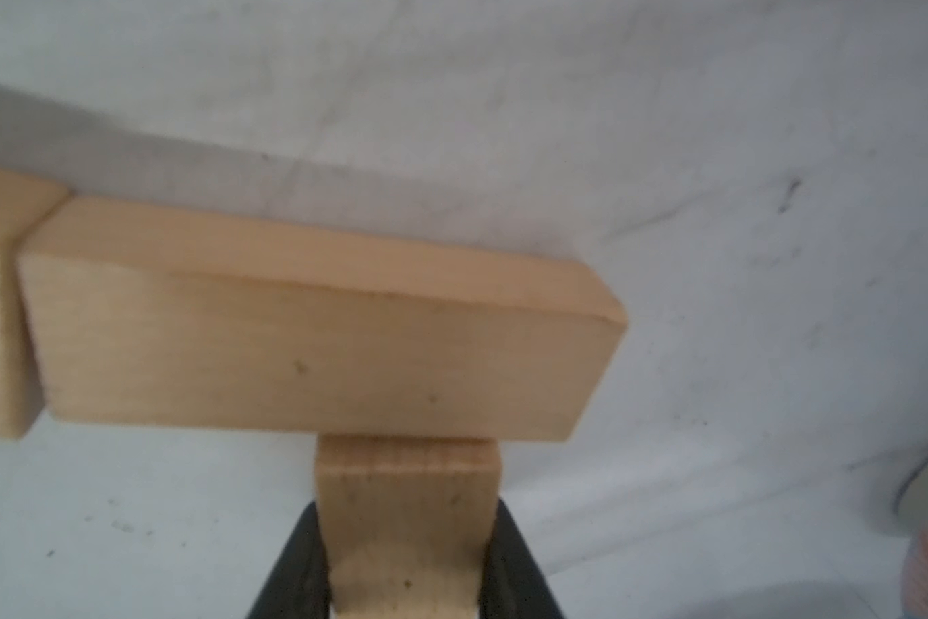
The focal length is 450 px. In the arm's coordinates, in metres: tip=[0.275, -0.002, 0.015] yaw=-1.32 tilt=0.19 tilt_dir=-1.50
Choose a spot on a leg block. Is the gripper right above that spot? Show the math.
Leg block: at (407, 562)
Spot straight below the gripper: (409, 525)
Gap right in the image ≈ -0.002 m
Gap up in the image ≈ 0.011 m (measured in the arm's xy plane; from this camera angle, the point appears below the landing spot)
Image right, in the arm's axes = (cos(yaw), sin(yaw)) = (cos(-1.32), sin(-1.32)) = (0.248, -0.969)
Image up, in the arm's axes = (-sin(yaw), cos(yaw)) = (0.969, 0.248)
Move = gap right × image right + gap up × image up = -0.002 × (0.248, -0.969) + 0.011 × (0.969, 0.248) = (0.010, 0.005) m
Goal = tip + move = (0.275, -0.002) + (0.010, 0.005) = (0.285, 0.003) m
Distance to move = √(0.010² + 0.005²) = 0.011 m
Lined up (within 0.02 m)? 0.011 < 0.02, so yes
